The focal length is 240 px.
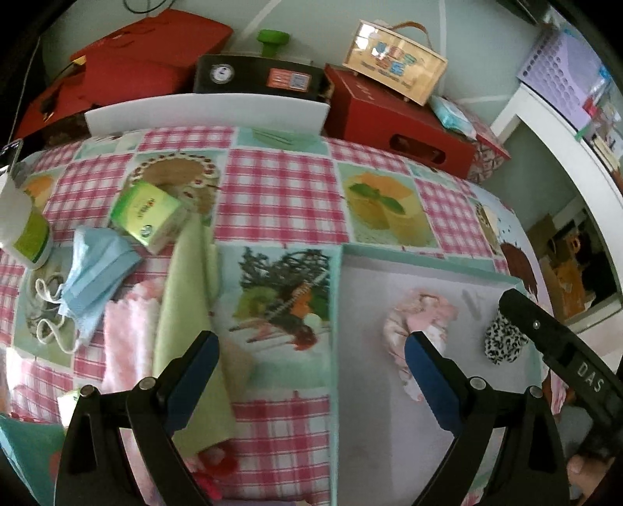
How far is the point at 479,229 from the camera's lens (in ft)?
0.982

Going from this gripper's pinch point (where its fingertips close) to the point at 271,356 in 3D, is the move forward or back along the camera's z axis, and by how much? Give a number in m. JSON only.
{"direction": "forward", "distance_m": 0.027}

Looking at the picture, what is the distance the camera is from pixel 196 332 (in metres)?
0.126

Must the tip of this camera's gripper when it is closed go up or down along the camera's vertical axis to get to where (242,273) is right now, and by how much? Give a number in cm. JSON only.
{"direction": "up", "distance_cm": 3.1}

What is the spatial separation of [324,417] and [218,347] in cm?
9.5

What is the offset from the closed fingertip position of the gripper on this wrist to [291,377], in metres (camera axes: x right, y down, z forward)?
(-0.013, 0.041, 0.023)

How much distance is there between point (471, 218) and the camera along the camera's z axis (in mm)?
305

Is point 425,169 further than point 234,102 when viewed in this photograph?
Yes

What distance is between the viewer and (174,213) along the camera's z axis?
162 millimetres

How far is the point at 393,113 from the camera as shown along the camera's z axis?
0.332 m

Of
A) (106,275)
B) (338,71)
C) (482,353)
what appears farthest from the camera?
(338,71)

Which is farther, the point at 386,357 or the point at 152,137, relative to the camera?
the point at 152,137

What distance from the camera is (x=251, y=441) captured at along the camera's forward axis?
12.5cm

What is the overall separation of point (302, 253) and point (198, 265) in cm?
8.5

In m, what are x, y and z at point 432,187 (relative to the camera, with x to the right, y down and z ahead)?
(0.178, -0.118, 0.304)

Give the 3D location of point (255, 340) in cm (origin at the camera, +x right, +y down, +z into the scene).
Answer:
(-3.9, 5.1, 16.0)

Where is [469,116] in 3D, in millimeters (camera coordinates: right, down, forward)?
(434, -413, 447)

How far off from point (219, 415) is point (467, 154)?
23.57 inches

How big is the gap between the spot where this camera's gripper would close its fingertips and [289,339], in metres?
0.042

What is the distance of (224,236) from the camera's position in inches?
7.45

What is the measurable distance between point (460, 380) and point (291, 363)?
0.382 feet

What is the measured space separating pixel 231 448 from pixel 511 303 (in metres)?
0.204

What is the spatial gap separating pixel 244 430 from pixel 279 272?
0.122m

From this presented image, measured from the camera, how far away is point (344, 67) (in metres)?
0.411

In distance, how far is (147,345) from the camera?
0.362ft

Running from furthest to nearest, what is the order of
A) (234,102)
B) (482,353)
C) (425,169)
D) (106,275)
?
(425,169)
(234,102)
(482,353)
(106,275)

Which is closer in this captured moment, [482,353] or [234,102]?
[482,353]
